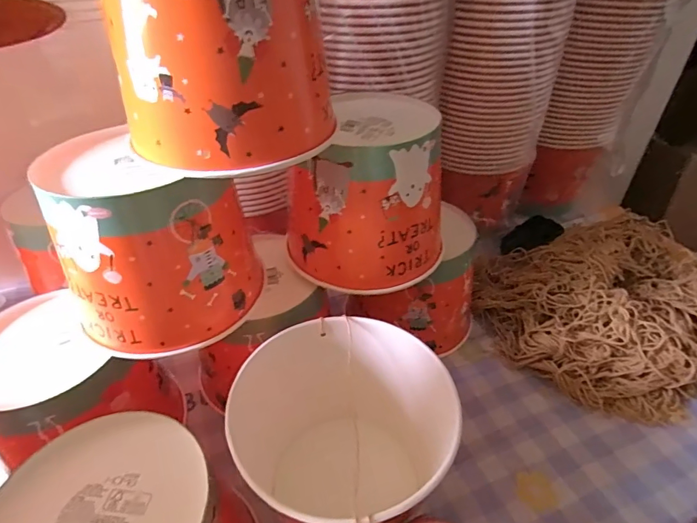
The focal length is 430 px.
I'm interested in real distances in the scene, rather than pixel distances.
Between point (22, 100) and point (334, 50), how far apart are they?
598mm

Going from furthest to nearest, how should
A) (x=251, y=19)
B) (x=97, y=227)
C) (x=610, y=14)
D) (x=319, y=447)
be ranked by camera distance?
1. (x=610, y=14)
2. (x=319, y=447)
3. (x=97, y=227)
4. (x=251, y=19)

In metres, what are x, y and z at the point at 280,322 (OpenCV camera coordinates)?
(-0.062, 0.056, 0.394)

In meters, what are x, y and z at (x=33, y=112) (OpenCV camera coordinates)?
(-0.532, -0.251, 0.729)

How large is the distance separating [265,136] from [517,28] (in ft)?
1.102

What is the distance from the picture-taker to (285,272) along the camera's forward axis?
44.2cm

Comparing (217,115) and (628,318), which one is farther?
(628,318)

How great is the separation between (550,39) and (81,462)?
1.903ft

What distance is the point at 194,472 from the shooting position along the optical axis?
0.894 ft

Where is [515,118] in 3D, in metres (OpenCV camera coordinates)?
(0.203, -0.174, 0.525)

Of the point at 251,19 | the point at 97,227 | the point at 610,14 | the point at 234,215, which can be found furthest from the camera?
the point at 610,14

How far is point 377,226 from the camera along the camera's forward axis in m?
0.359

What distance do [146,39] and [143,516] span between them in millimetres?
282

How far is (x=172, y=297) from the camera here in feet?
1.038

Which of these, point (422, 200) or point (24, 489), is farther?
point (422, 200)

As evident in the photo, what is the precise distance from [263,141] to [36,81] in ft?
2.243

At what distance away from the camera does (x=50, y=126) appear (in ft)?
2.481

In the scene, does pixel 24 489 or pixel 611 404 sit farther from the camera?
pixel 611 404

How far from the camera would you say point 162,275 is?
0.305m

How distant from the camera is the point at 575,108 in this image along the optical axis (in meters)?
0.629

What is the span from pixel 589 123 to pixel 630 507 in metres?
0.496

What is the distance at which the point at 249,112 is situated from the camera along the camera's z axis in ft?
0.885

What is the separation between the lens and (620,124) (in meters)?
0.617
